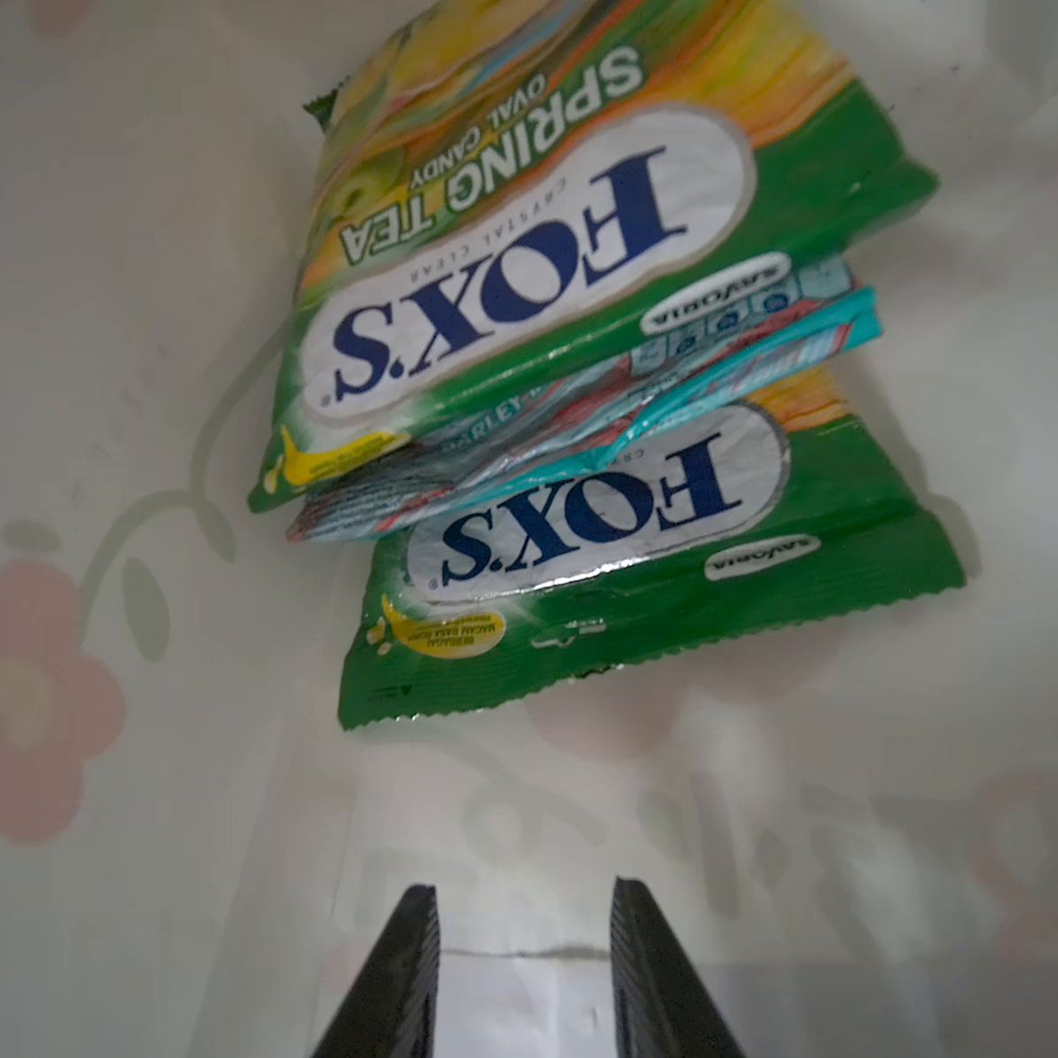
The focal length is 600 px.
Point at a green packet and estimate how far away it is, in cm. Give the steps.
Pixel: (752, 521)
Endpoints: (362, 610), (898, 473)
Span in pixels = √((898 - 362)² + (610 - 473)²) = 553 px
Physical span ≈ 13.7 cm
Depth = focal length · physical span / span in pixels = 600 · 13.7 / 553 = 14.9 cm
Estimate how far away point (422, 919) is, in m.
0.080
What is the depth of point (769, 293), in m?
0.111
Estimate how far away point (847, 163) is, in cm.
10.0
